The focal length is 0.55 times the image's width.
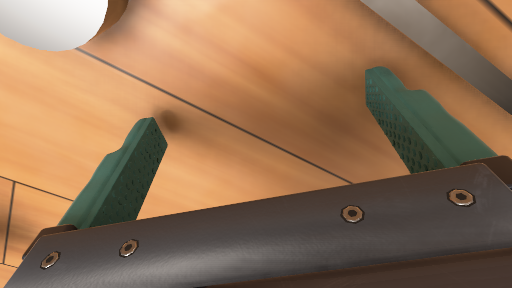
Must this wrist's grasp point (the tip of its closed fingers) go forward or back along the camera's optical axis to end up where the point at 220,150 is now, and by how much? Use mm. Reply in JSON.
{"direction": "forward", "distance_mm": 32}

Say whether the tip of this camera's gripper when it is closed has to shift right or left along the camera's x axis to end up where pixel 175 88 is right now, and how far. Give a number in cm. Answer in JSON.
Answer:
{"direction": "left", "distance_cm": 4.6}

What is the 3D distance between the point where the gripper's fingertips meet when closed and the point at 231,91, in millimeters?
20

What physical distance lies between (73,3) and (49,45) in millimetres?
23

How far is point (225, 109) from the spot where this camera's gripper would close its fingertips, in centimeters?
2.4

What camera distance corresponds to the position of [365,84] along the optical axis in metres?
0.142

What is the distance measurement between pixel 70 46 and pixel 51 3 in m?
0.016

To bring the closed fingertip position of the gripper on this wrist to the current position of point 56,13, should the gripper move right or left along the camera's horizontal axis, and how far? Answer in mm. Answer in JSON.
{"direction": "left", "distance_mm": 79}

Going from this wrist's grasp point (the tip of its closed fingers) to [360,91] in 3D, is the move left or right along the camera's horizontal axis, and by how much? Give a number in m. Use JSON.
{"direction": "right", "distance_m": 0.057}

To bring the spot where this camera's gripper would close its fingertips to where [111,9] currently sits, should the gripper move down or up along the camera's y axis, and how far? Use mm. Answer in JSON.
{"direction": "up", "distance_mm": 37}

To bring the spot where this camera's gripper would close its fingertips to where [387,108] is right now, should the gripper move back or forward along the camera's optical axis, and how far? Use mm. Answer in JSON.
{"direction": "back", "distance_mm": 36}

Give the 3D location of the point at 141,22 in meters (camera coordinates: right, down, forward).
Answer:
(-0.055, -0.059, 0.137)

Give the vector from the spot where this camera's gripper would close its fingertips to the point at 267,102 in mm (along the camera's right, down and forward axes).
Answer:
(6, -6, 12)

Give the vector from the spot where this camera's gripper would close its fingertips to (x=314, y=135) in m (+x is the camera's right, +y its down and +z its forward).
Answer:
(0.035, 0.013, 0.025)

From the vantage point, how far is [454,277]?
0.044 meters

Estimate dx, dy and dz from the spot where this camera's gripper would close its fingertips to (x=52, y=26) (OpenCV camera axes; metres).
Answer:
(-0.083, -0.029, -0.037)

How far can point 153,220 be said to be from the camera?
0.071 m

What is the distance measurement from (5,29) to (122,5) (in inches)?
1.82

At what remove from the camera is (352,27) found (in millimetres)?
139

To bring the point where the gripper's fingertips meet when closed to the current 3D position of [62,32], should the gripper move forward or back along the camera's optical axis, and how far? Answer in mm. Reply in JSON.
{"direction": "back", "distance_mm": 36}
